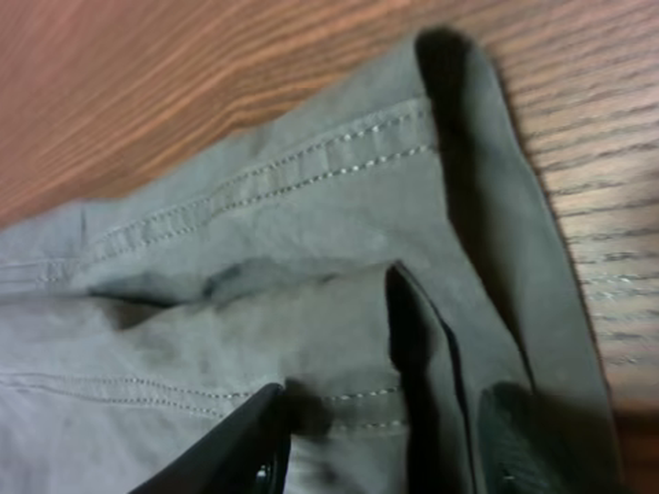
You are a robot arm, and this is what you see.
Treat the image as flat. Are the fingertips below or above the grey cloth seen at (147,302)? below
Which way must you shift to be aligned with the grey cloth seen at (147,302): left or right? left
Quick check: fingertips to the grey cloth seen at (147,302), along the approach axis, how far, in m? 0.065
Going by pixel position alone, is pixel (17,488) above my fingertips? no
